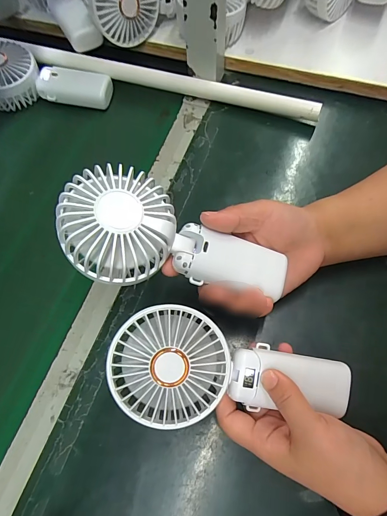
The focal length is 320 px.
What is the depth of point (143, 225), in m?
0.236
